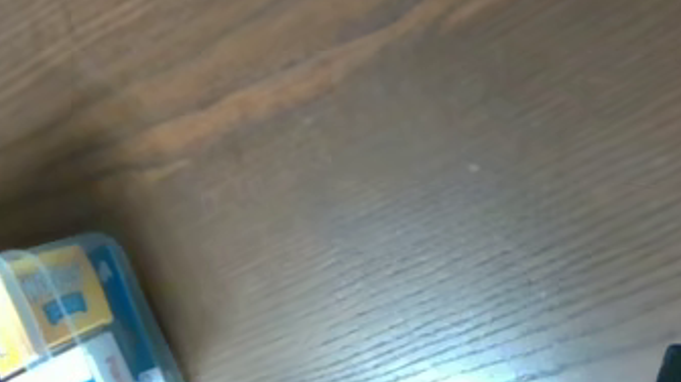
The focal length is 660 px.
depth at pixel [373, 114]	30.4 cm
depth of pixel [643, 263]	28.7 cm
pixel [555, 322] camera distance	29.9 cm
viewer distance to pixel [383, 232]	31.1 cm
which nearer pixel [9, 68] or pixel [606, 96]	pixel [606, 96]
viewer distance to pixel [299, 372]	33.2 cm
